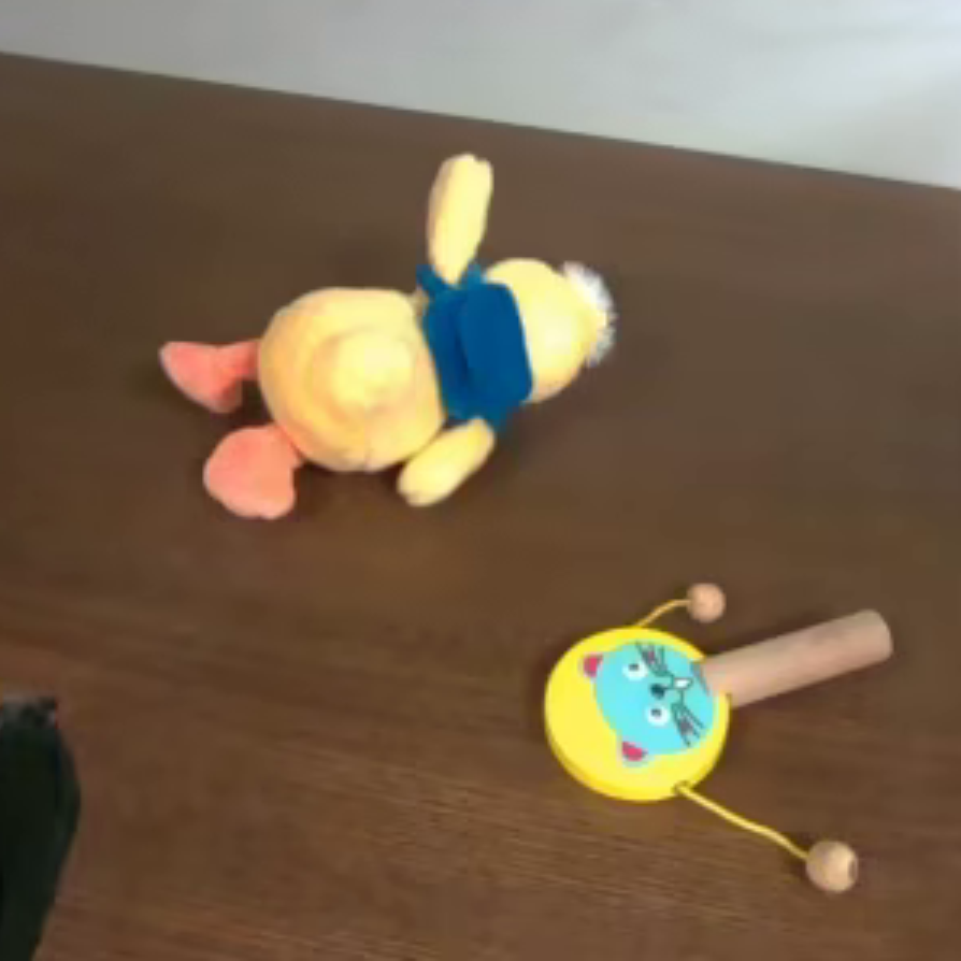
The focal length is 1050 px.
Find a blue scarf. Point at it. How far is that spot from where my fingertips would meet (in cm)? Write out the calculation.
Where the fingertips would meet: at (563, 754), depth ≈ 9.5 cm
Blue scarf: at (475, 314), depth ≈ 35.0 cm
Forward = object depth - fingertip depth = 35.0 - 9.5 = 25.5 cm
Right of the fingertips ≈ -3.2 cm
Down from the fingertips ≈ -5.7 cm
Distance = √(forward² + right² + down²) = √(25.5² + (-3.2)² + (-5.7)²) = 26.3 cm
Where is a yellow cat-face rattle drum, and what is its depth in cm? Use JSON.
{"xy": [640, 698], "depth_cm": 28.2}
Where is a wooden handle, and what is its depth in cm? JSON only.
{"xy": [782, 665], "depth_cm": 29.6}
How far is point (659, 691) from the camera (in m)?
0.285
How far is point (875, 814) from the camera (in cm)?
27.2
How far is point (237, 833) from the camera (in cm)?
25.2
